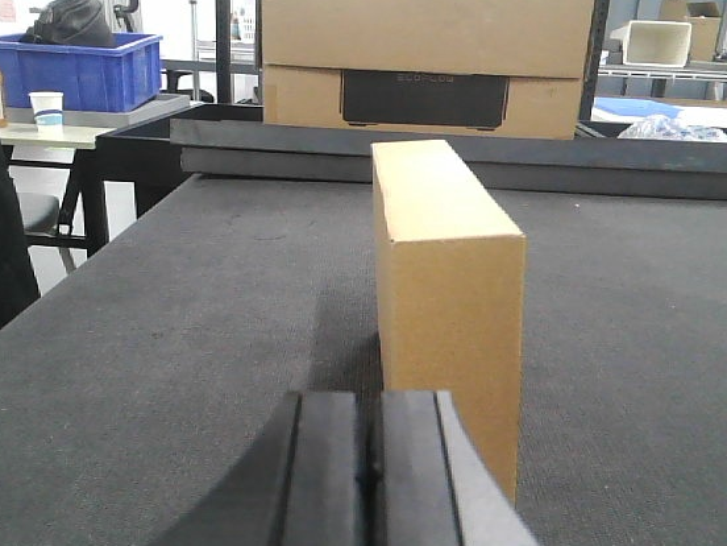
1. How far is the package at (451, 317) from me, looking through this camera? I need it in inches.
10.2 in.
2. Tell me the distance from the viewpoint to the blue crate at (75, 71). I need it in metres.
1.531 m.
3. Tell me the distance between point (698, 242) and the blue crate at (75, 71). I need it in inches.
54.4 in.
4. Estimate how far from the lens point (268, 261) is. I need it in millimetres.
663 mm.
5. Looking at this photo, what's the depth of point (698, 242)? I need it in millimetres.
790 mm.
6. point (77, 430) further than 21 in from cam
No.
